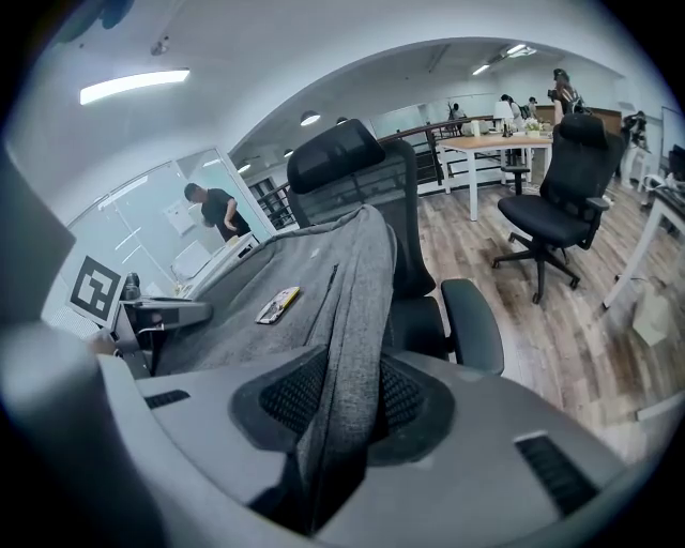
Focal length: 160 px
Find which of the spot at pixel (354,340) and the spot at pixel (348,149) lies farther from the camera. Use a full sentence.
Of the spot at pixel (354,340) and the spot at pixel (348,149), the one sitting further away is the spot at pixel (348,149).
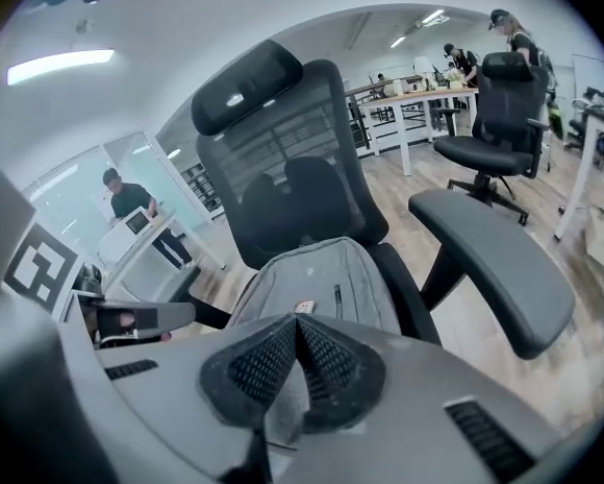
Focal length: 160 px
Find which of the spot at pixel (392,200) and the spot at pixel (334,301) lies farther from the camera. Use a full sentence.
Of the spot at pixel (392,200) and the spot at pixel (334,301), the one sitting further away is the spot at pixel (392,200).
